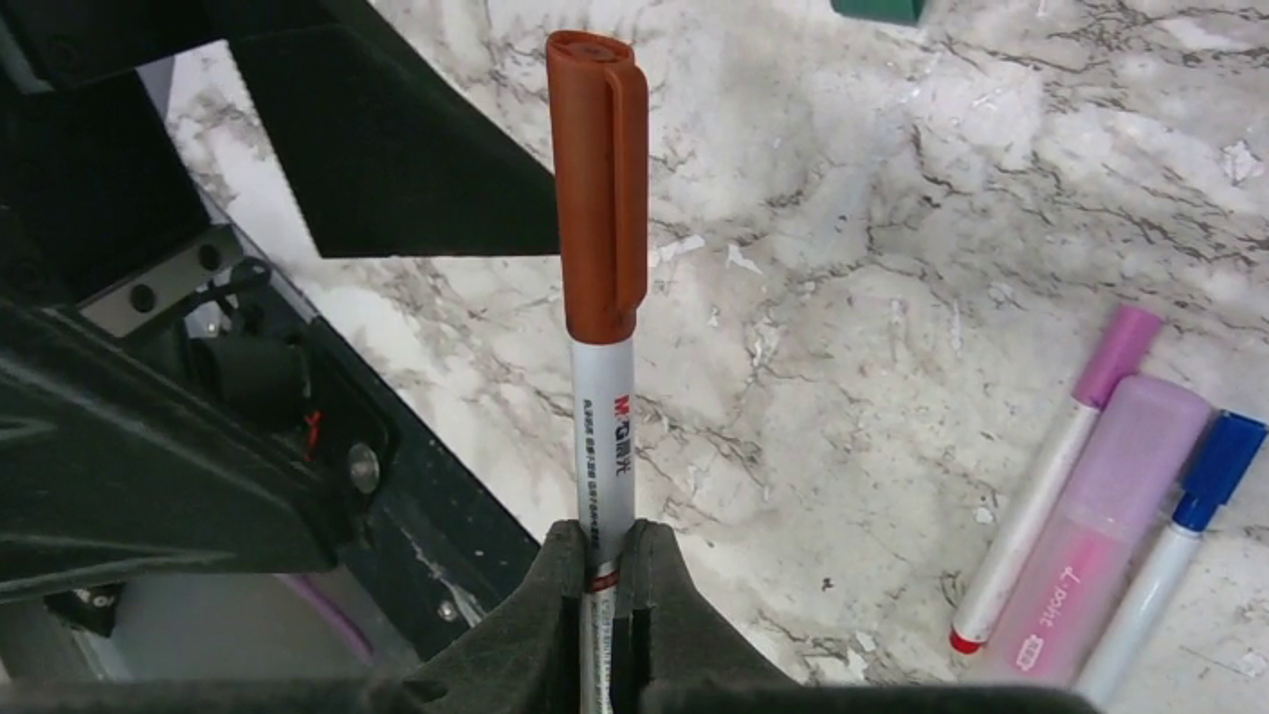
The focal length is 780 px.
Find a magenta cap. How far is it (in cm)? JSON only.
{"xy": [1132, 329], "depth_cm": 22.3}
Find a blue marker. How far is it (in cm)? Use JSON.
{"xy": [1239, 433], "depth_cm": 20.7}
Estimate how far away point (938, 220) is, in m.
0.26
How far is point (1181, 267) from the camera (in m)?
0.22
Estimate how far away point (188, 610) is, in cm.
66.2
